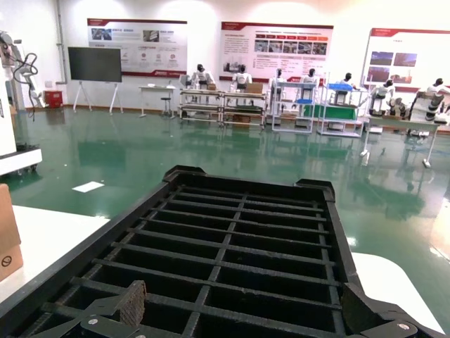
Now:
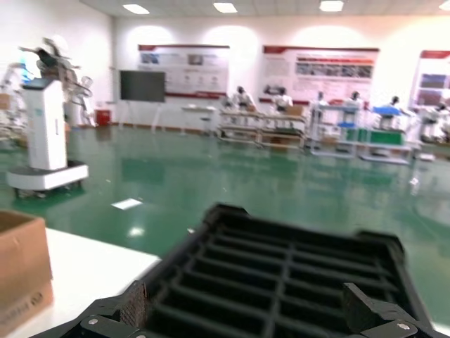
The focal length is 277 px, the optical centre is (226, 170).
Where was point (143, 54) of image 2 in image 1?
[93, 29]
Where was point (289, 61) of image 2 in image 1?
[248, 38]
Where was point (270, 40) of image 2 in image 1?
[228, 16]
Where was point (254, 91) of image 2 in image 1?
[214, 69]
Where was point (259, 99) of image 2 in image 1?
[220, 77]
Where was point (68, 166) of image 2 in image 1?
[19, 151]
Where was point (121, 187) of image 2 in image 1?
[81, 171]
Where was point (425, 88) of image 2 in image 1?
[375, 65]
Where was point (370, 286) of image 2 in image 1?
[307, 219]
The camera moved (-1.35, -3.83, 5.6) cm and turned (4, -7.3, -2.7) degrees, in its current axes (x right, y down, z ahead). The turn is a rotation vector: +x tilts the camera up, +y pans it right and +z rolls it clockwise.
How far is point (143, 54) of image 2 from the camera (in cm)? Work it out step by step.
Match in image 1: (93, 29)
Lens distortion: small
Corrected for the turn = (93, 29) rotated by (-4, 7.3, 2.7) degrees = (143, 54)
Shift in x = 143 − 143 = 0 px, too small to triangulate
Depth by eye ≈ 787.4 cm
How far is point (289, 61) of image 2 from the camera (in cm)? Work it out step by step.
Match in image 1: (248, 38)
Lens distortion: small
Corrected for the turn = (248, 38) rotated by (-4, 7.3, 2.7) degrees = (289, 61)
Shift in x = 289 − 289 = 0 px, too small to triangulate
Depth by eye ≈ 684.7 cm
